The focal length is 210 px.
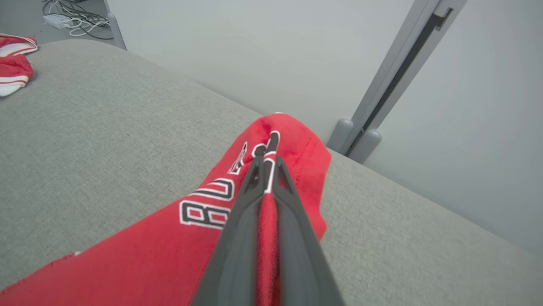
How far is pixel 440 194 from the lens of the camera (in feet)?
1.59

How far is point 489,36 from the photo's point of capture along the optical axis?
290mm

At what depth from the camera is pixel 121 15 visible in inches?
29.36

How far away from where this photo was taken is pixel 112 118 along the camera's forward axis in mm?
239

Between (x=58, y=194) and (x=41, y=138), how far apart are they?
0.09 m

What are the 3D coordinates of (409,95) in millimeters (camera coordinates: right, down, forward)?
(275, -108, 401)

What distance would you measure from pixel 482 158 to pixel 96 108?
25.70 inches

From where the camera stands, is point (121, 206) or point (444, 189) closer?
point (121, 206)

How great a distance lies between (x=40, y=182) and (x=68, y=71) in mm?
219

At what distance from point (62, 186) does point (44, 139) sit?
7.6cm

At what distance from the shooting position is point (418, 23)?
329 mm

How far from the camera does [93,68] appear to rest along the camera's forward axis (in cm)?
31.4

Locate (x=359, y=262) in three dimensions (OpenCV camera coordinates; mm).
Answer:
(75, 93, 169)

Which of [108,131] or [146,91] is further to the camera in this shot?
[146,91]

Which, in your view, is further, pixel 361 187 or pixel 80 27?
pixel 80 27

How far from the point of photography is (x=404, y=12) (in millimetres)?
328

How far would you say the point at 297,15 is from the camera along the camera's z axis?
418 mm
